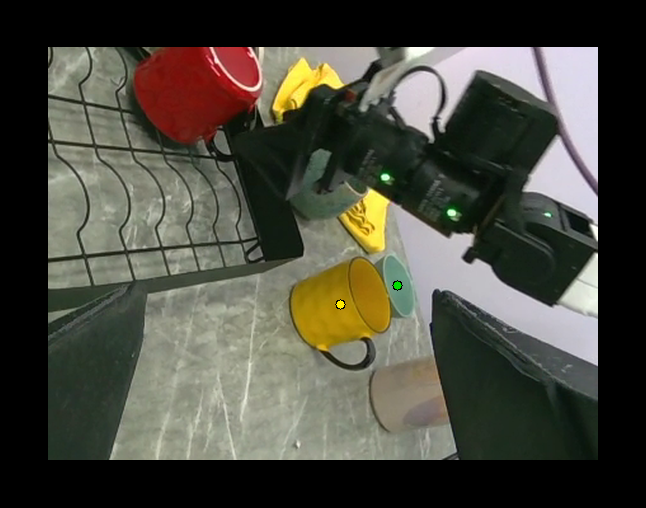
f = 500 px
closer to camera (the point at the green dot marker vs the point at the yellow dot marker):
The point at the yellow dot marker.
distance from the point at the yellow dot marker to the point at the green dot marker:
217 mm.
